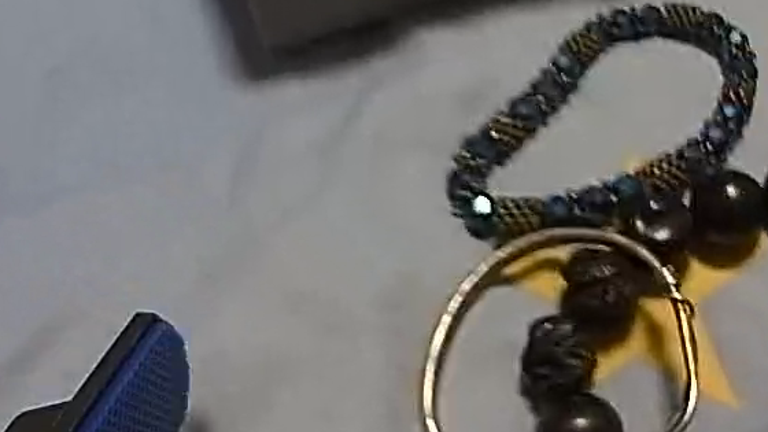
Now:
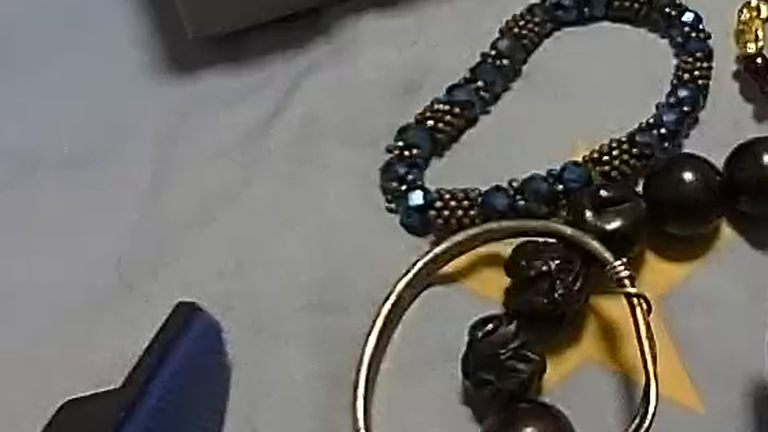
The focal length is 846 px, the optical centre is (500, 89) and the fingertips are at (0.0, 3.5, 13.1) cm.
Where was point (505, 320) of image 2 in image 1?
[562, 320]
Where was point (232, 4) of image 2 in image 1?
[305, 15]
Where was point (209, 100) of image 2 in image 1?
[284, 108]
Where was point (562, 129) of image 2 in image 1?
[616, 142]
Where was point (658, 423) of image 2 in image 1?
[698, 417]
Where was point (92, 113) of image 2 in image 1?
[171, 118]
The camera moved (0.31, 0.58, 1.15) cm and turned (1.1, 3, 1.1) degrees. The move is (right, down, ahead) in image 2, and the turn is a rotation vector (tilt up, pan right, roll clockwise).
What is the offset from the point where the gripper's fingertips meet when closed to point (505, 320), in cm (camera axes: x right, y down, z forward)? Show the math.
In image 1: (562, 320)
Lens distortion: too large to triangulate
Depth ≈ 12.6 cm
Right of the camera = (x - centre x) × depth / focal length = (505 - 500) × 12.6 / 846 = 0.1 cm
Down from the camera = (y - centre y) × depth / focal length = (320 - 89) × 12.6 / 846 = 3.4 cm
From the fingertips = (right, down, depth) - fingertips = (0.1, 3.4, 12.6) - (0.0, 3.5, 13.1) = (0.1, -0.1, -0.5) cm
Between the fingers? yes
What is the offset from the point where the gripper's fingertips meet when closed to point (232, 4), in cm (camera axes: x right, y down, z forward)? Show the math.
In image 1: (305, 15)
Lens distortion: small
With the camera's turn undone = (305, 15) rotated by (-1.1, -3, -1.1) degrees = (257, 35)
Disparity in y = 35 - 4 = 31 px
Pixels from centre = 35 - 89 = -54 px
Depth = (focal length × move down - pixels from centre × move ahead) / disparity = (846 × 0.58 - (-54) × 1.15) / 31 = (490.68 - (-62.1)) / 31 = 552.78 / 31 = 17.8 cm
Right of the camera ≈ -5.9 cm
Down from the camera ≈ -1.9 cm
From the fingertips = (right, down, depth) - fingertips = (-5.9, -1.9, 17.8) - (0.0, 3.5, 13.1) = (-5.9, -5.4, 4.7) cm
Between the fingers? no
